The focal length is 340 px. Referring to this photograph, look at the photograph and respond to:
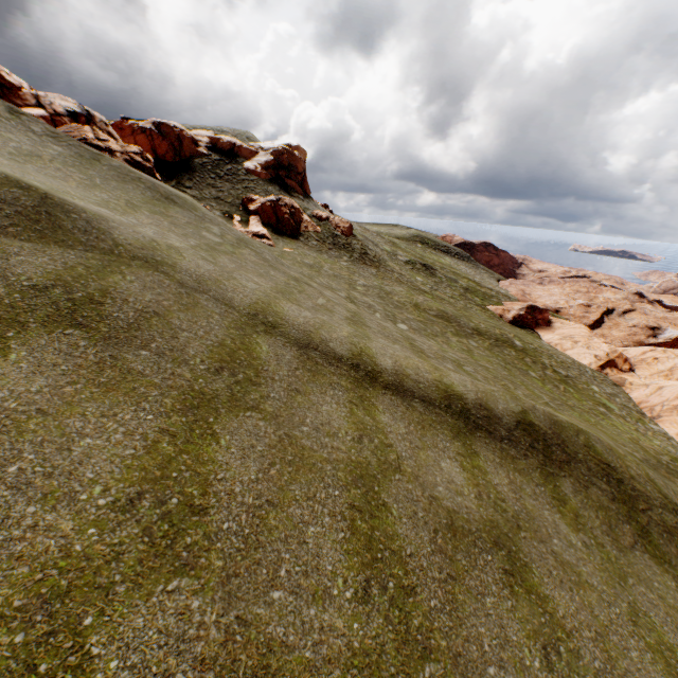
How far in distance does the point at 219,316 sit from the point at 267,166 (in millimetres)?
36807

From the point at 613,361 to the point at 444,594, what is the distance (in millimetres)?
41994

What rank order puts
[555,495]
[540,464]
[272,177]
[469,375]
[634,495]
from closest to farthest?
[555,495] → [540,464] → [634,495] → [469,375] → [272,177]

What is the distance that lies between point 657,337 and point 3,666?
7062 centimetres

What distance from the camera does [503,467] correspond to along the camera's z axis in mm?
9547

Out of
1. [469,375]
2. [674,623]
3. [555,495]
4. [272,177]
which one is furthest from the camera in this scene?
[272,177]

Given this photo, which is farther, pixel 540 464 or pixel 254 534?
pixel 540 464

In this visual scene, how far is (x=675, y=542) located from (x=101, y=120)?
39916 mm

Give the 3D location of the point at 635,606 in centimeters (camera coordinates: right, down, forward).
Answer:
(643, 581, 736)

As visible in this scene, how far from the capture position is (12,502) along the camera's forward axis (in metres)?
3.50

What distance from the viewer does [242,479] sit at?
514 cm

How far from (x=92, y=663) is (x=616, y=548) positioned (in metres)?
11.8

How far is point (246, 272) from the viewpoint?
12922 mm

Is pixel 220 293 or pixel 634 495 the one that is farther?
pixel 634 495

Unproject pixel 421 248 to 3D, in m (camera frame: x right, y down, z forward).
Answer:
(18.10, -19.97, 74.75)

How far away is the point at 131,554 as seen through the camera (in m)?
3.68

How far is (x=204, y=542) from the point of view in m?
4.18

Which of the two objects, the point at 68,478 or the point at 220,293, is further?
the point at 220,293

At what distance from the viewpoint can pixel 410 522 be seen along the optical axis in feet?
20.0

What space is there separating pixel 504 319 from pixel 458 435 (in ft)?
131

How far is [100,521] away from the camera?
3.78 m

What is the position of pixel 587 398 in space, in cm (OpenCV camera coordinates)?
(1949, 470, 2659)

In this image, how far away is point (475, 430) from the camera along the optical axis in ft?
33.6
